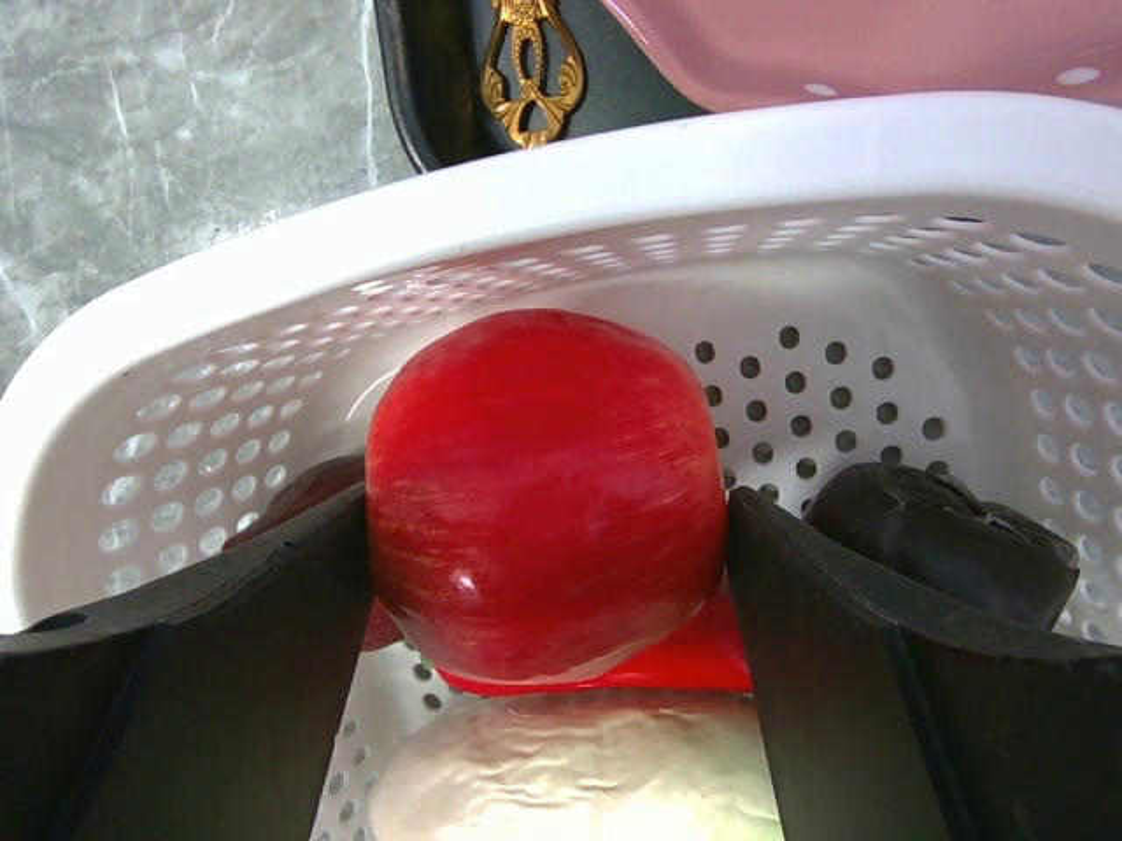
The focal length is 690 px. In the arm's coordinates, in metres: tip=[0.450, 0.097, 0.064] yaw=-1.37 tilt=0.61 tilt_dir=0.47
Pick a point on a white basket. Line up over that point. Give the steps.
White basket: pixel (873, 202)
Spot straight below the gripper: (549, 502)
Offset right in the image ≈ 0.053 m
Offset up in the image ≈ 0.062 m
Image right, in the arm's axes = (cos(yaw), sin(yaw)) = (cos(-1.37), sin(-1.37)) = (0.199, -0.980)
Image up, in the arm's axes = (-sin(yaw), cos(yaw)) = (0.980, 0.199)
Move = offset right × image right + offset up × image up = 0.053 × (0.199, -0.980) + 0.062 × (0.980, 0.199) = (0.071, -0.040) m
Goal = tip + move = (0.450, 0.097) + (0.071, -0.040) = (0.521, 0.057) m
Distance to move = √(0.071² + (-0.040)²) = 0.081 m
Lined up already (within 0.02 m)? 0.081 ≥ 0.02, so no
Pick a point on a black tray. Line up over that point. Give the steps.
Black tray: pixel (433, 39)
Spot straight below the gripper: (549, 502)
Offset right in the image ≈ -0.034 m
Offset up in the image ≈ 0.100 m
Image right, in the arm's axes = (cos(yaw), sin(yaw)) = (cos(-1.37), sin(-1.37)) = (0.199, -0.980)
Image up, in the arm's axes = (-sin(yaw), cos(yaw)) = (0.980, 0.199)
Move = offset right × image right + offset up × image up = -0.034 × (0.199, -0.980) + 0.100 × (0.980, 0.199) = (0.091, 0.053) m
Goal = tip + move = (0.450, 0.097) + (0.091, 0.053) = (0.541, 0.150) m
Distance to move = √(0.091² + 0.053²) = 0.105 m
Lined up already (within 0.02 m)? 0.105 ≥ 0.02, so no
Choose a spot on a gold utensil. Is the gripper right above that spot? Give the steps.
Gold utensil: pixel (523, 34)
Spot straight below the gripper: (549, 502)
Offset right in the image ≈ -0.015 m
Offset up in the image ≈ 0.102 m
Image right, in the arm's axes = (cos(yaw), sin(yaw)) = (cos(-1.37), sin(-1.37)) = (0.199, -0.980)
Image up, in the arm's axes = (-sin(yaw), cos(yaw)) = (0.980, 0.199)
Move = offset right × image right + offset up × image up = -0.015 × (0.199, -0.980) + 0.102 × (0.980, 0.199) = (0.097, 0.035) m
Goal = tip + move = (0.450, 0.097) + (0.097, 0.035) = (0.547, 0.132) m
Distance to move = √(0.097² + 0.035²) = 0.103 m
Lined up (within 0.02 m)? 0.103 ≥ 0.02, so no
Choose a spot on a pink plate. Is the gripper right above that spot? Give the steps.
Pink plate: pixel (733, 53)
Spot straight below the gripper: (549, 502)
Offset right in the image ≈ 0.034 m
Offset up in the image ≈ 0.093 m
Image right, in the arm's axes = (cos(yaw), sin(yaw)) = (cos(-1.37), sin(-1.37)) = (0.199, -0.980)
Image up, in the arm's axes = (-sin(yaw), cos(yaw)) = (0.980, 0.199)
Move = offset right × image right + offset up × image up = 0.034 × (0.199, -0.980) + 0.093 × (0.980, 0.199) = (0.098, -0.015) m
Goal = tip + move = (0.450, 0.097) + (0.098, -0.015) = (0.548, 0.082) m
Distance to move = √(0.098² + (-0.015)²) = 0.099 m
Lined up (within 0.02 m)? 0.099 ≥ 0.02, so no
